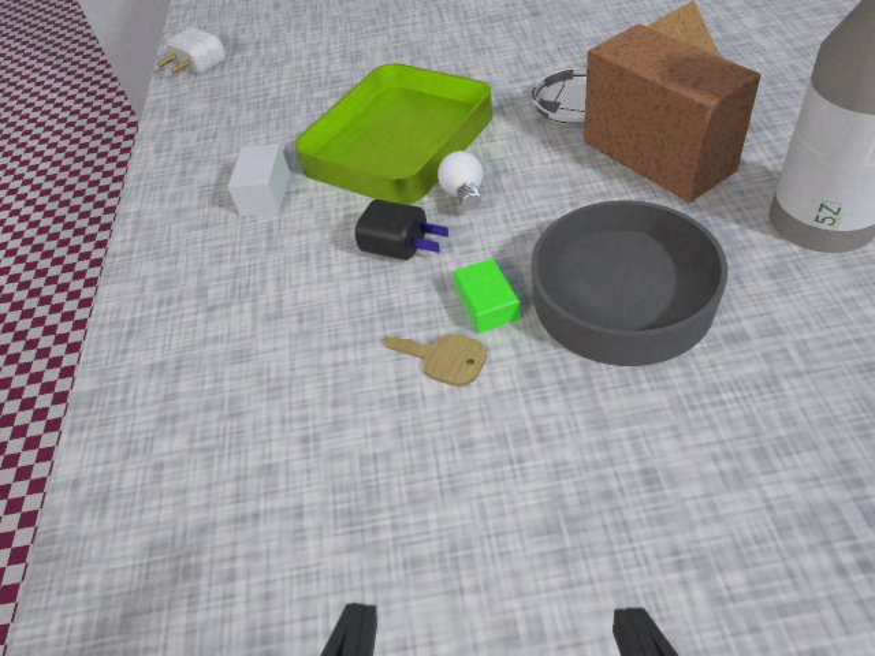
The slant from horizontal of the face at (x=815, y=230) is 89 degrees.
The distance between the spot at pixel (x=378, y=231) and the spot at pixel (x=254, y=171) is 10.0 centimetres.
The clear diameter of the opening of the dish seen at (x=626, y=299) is 8.5 centimetres.
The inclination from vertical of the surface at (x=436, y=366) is 90 degrees.
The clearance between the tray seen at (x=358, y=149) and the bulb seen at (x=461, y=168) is 0.6 centimetres.
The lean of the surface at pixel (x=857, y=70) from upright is 26 degrees.
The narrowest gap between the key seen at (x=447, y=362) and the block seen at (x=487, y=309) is 0.5 centimetres.
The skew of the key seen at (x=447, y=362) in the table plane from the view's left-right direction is 25 degrees.
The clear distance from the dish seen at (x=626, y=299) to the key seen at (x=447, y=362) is 3.1 centimetres.
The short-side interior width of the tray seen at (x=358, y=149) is 8.7 centimetres.
